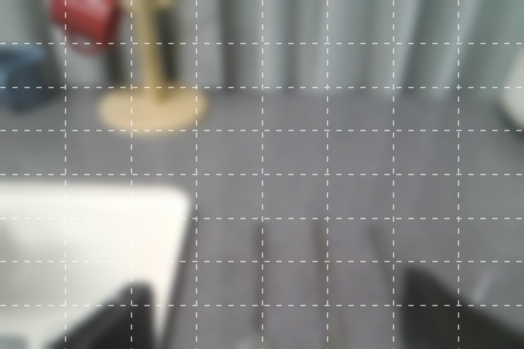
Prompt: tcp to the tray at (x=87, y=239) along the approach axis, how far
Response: 0.257 metres

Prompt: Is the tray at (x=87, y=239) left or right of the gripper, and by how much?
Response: left by 0.177 metres

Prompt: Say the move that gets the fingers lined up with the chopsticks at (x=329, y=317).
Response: right by 0.040 metres / down by 0.139 metres

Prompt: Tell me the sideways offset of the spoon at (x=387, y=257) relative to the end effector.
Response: right by 0.101 metres

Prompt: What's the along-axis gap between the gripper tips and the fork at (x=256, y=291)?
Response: 0.208 metres

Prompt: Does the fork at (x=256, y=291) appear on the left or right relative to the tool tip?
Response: left

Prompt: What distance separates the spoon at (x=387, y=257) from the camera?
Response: 0.396 metres

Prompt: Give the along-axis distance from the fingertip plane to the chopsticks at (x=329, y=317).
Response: 0.184 metres

